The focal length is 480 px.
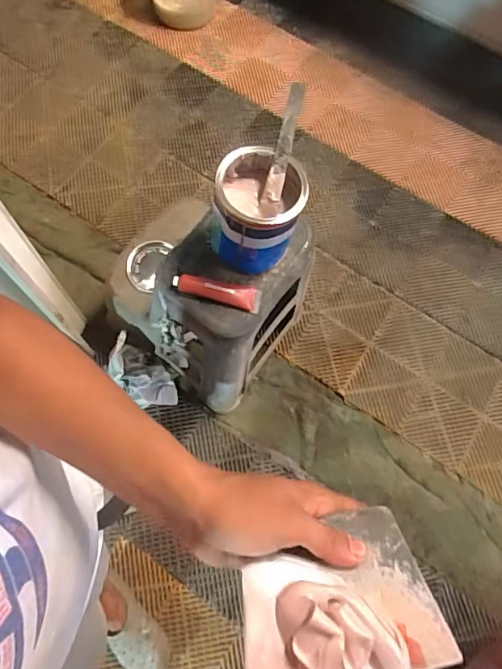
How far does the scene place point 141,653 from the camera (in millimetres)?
1269

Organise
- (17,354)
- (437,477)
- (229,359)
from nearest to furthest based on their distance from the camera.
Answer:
(17,354)
(229,359)
(437,477)

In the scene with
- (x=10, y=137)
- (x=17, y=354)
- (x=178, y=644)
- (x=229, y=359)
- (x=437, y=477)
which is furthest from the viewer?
(x=10, y=137)

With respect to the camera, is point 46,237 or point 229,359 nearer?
point 229,359

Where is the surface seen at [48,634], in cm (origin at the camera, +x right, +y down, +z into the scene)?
(-15.5, 22.5, 37.9)

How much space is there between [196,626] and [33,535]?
1111 mm

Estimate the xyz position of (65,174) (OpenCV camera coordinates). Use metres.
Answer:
(-0.661, -0.576, 1.625)

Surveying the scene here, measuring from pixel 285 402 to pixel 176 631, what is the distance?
66.6 cm

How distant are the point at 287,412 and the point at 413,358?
448 millimetres

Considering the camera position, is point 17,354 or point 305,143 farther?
point 305,143

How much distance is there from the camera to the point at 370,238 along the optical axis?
174.5 centimetres

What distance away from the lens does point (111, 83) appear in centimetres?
174.9

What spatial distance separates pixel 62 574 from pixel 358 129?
6.377ft

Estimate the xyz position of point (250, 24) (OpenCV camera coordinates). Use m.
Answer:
(-0.003, -1.261, 1.846)

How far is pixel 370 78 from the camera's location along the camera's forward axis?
188.0 centimetres

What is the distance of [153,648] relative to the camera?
50.23 inches

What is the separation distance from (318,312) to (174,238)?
56.7 cm

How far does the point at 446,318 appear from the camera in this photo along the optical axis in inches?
65.46

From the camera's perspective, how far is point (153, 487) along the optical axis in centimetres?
35.5

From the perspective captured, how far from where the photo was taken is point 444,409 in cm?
154.0

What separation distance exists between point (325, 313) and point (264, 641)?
1.33 metres

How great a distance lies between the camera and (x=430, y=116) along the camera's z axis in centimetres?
189.7

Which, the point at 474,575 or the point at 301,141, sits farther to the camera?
the point at 301,141
